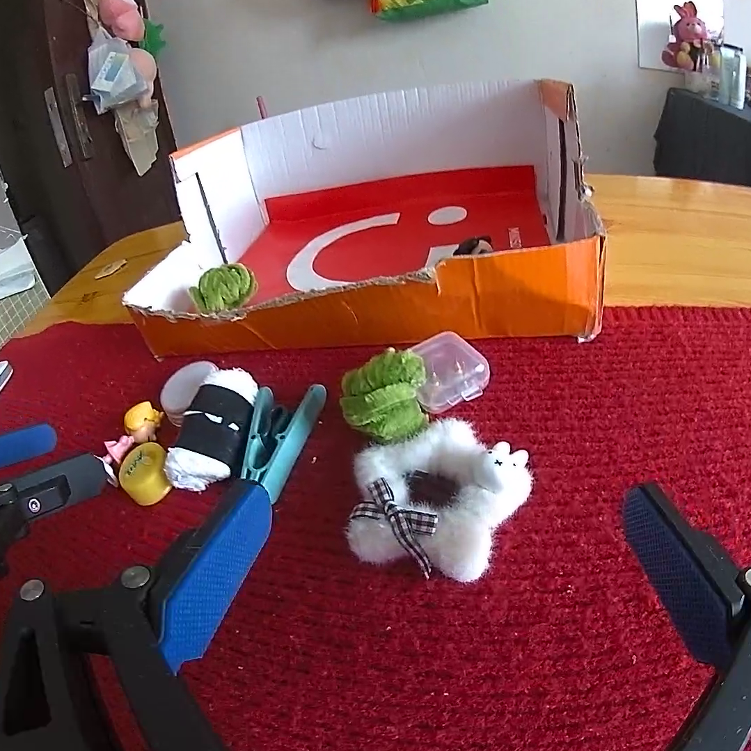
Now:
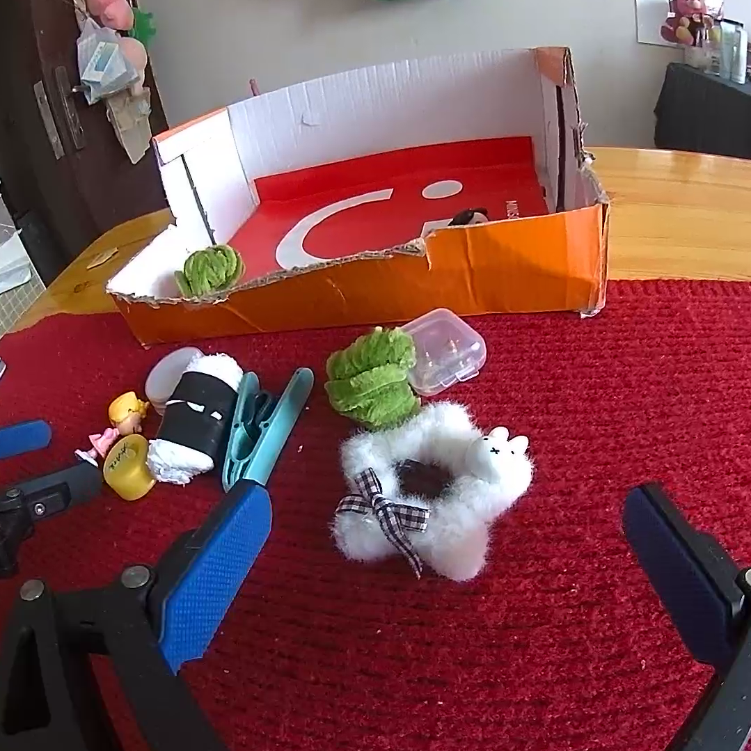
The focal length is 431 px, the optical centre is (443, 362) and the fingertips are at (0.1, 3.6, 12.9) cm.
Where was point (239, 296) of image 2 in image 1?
[256, 314]
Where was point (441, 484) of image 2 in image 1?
[449, 493]
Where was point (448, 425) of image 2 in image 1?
[455, 439]
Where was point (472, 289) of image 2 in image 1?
[477, 314]
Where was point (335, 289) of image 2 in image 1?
[349, 311]
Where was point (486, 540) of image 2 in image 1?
[489, 544]
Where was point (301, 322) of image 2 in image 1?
[312, 341]
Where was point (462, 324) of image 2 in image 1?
[467, 347]
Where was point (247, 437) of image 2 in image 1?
[263, 448]
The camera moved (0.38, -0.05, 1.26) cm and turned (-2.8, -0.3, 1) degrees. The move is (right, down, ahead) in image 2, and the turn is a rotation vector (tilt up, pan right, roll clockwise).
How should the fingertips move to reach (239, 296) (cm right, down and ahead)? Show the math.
Same point in image 1: (256, 314)
Lens distortion: too large to triangulate
Depth: about 17.5 cm
Right of the camera: about -9.1 cm
Down from the camera: about -2.9 cm
Offset = (right, down, depth) - fingertips = (-9.1, -2.9, 17.5) - (0.1, 3.6, 12.9) = (-9.2, -6.5, 4.6) cm
If I closed now, would that point be between the fingertips? no
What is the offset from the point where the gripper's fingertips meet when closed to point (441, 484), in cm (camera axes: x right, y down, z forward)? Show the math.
Same point in image 1: (449, 493)
Lens distortion: too large to triangulate
Depth: about 12.8 cm
Right of the camera = (x - centre x) * depth / focal length = (441 - 443) * 12.8 / 431 = -0.1 cm
Down from the camera = (y - centre y) * depth / focal length = (484 - 362) * 12.8 / 431 = 3.6 cm
Offset = (right, down, depth) - fingertips = (-0.1, 3.6, 12.8) - (0.1, 3.6, 12.9) = (-0.2, 0.0, -0.1) cm
If I closed now, would that point be between the fingertips? yes
